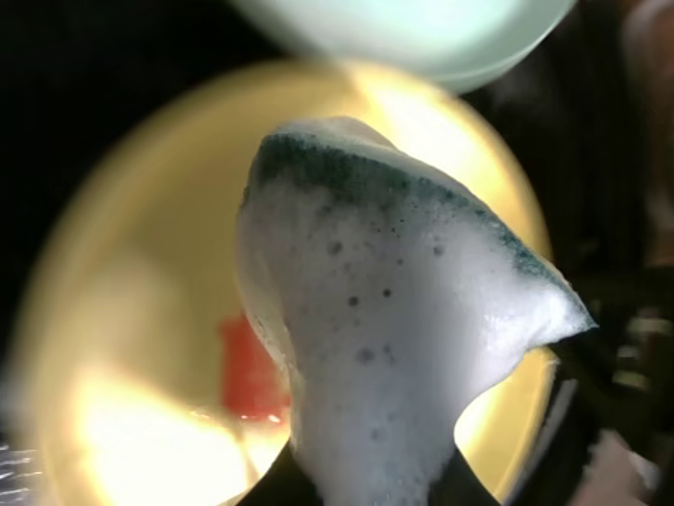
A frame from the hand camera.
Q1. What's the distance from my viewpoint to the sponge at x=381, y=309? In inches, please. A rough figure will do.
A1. approx. 3 inches

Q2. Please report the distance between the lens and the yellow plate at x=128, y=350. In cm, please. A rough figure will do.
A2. approx. 12 centimetres

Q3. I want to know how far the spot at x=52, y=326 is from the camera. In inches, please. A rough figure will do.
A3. approx. 5 inches

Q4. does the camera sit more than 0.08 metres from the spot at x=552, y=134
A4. yes

